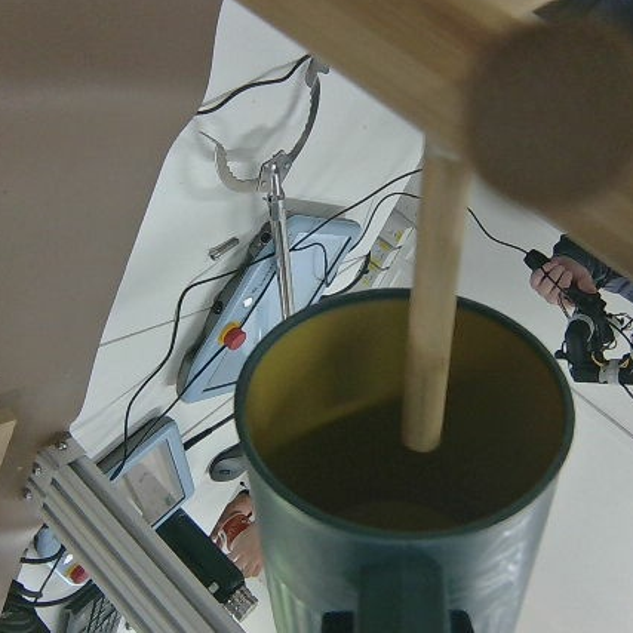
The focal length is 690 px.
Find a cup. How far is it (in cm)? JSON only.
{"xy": [386, 537], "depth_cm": 13.1}
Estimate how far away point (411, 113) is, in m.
0.12
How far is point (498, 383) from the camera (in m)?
0.18
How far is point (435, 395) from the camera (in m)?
0.15
